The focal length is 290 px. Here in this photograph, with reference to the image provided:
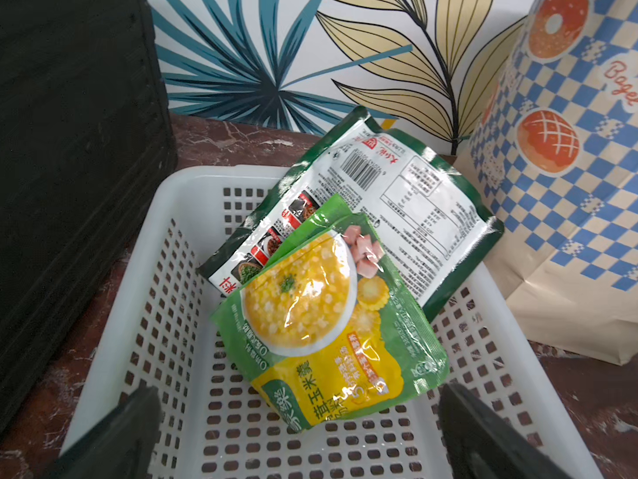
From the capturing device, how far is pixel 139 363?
0.569ft

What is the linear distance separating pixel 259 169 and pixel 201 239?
85 mm

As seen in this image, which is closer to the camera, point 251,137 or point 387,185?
point 387,185

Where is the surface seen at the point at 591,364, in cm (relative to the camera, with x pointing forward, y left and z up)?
(33.8, -28.8, -12.3)

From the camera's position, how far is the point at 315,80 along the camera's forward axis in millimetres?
491

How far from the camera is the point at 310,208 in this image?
0.895ft

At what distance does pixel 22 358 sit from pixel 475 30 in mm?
634

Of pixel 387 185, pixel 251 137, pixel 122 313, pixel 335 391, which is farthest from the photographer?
pixel 251 137

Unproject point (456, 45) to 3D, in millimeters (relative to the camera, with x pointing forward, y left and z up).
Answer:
(462, -211, 282)

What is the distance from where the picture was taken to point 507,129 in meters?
0.281

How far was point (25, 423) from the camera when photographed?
210 millimetres

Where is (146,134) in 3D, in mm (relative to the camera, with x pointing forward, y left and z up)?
(297, 185, 105)

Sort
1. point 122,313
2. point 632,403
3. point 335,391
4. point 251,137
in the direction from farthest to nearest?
point 251,137 > point 632,403 > point 335,391 > point 122,313

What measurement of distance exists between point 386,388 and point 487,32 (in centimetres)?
50.1

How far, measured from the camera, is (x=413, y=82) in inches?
19.62

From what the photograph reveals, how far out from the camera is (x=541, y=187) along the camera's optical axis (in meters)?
0.260

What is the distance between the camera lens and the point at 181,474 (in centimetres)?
20.4

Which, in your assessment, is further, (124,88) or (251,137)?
(251,137)

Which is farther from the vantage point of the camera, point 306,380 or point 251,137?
point 251,137

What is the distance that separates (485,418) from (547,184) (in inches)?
9.58

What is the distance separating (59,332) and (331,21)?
0.487m

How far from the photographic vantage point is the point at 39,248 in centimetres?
19.4

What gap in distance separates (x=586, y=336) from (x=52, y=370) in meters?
0.494
